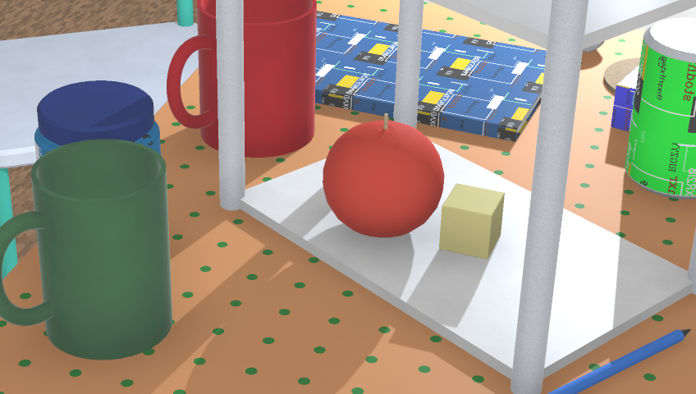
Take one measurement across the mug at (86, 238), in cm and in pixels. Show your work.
Real size ≈ 12.5 cm
Opposite edges: (86, 140), (86, 358)
Size in pixels = 358 − 140 = 218 px
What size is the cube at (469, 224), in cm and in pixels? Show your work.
Real size ≈ 4.4 cm
Opposite edges: (464, 253), (477, 187)
Size in pixels = √((477 − 464)² + (253 − 187)²) = 67 px
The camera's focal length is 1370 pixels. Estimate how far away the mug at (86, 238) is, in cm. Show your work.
Distance from the camera = focal length × real size / size in pixels = 1370 × 12.5 / 218 = 78.6 cm
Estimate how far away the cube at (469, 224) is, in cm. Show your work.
Distance from the camera = focal length × real size / size in pixels = 1370 × 4.4 / 67 = 90.0 cm
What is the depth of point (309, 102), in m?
1.01
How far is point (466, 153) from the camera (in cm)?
101.7
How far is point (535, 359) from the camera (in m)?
0.75
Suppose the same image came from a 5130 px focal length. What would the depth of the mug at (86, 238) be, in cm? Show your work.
Distance from the camera = focal length × real size / size in pixels = 5130 × 12.5 / 218 = 294.2 cm
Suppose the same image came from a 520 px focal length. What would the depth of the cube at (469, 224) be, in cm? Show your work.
Distance from the camera = focal length × real size / size in pixels = 520 × 4.4 / 67 = 34.1 cm
